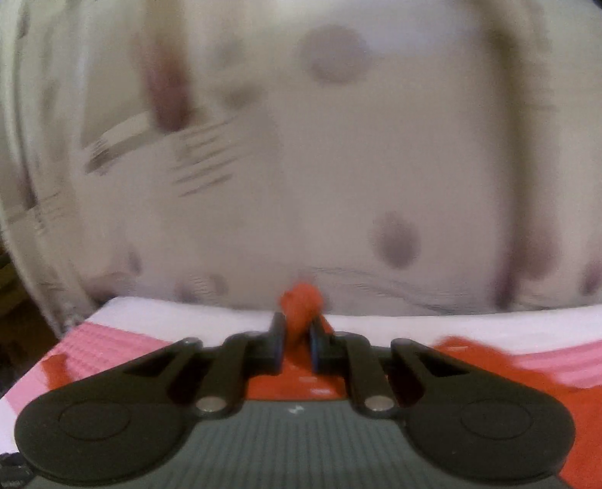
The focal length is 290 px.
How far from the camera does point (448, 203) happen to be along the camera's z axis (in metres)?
0.289

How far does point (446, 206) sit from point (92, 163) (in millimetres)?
581

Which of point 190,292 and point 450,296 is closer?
point 450,296

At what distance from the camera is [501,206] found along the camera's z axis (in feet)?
0.871

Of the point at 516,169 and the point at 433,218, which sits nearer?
the point at 516,169

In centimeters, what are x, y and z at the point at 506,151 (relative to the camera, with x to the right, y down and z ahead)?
(22.4, -10.3, 23.7)

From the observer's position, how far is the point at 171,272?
1.596ft

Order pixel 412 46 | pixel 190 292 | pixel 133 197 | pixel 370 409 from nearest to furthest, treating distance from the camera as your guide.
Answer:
pixel 370 409 → pixel 412 46 → pixel 133 197 → pixel 190 292

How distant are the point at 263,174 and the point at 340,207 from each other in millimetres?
103

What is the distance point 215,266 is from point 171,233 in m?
0.096

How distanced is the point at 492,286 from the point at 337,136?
271mm

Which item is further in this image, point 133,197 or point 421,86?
point 133,197

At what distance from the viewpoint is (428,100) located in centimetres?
24.7

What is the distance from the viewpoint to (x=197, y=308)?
49.0 centimetres

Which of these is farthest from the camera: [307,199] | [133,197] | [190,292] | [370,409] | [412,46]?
[190,292]

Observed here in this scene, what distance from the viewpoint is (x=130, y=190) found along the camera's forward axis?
42.3 cm

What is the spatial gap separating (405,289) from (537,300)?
0.189 m

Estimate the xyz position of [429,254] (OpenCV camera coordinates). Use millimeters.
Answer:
(158, 12, 324)

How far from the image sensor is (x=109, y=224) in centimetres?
47.1

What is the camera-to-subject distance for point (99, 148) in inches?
15.52

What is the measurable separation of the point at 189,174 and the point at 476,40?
0.398 m

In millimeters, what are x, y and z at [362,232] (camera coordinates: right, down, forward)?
(75, -15, 341)

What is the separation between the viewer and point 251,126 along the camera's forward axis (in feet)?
1.040
